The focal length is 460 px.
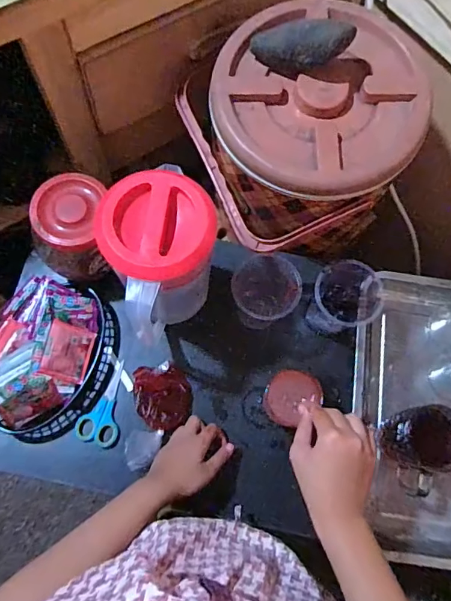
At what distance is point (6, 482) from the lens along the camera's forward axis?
127.2 cm

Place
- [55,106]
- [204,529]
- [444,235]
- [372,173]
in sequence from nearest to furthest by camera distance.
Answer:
1. [204,529]
2. [372,173]
3. [55,106]
4. [444,235]

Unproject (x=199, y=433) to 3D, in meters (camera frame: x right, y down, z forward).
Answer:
(-0.034, 0.174, 0.608)

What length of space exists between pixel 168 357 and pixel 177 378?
45mm

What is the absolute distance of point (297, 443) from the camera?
1.605 feet

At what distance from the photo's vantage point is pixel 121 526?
488mm

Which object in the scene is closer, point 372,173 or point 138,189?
point 138,189

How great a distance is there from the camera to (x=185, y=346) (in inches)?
26.67

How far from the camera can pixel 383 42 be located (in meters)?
0.59

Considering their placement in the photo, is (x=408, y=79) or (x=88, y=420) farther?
(x=88, y=420)

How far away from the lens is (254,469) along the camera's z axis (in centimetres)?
63.8

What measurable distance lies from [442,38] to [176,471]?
2.204ft

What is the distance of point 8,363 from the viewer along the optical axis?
607 mm

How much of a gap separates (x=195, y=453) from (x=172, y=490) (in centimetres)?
5.6

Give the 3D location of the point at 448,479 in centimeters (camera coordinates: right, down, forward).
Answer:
(31.1, 25.0, 64.9)

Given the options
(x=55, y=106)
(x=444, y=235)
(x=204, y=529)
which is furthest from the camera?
(x=444, y=235)

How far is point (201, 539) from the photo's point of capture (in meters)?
0.47

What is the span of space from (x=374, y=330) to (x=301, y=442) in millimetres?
270

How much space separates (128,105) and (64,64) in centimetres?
13.0

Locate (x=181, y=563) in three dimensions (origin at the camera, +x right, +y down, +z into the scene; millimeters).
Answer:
(-42, 252, 443)

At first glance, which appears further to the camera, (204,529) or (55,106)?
(55,106)

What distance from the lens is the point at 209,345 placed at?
0.69 m

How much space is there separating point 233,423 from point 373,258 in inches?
18.27
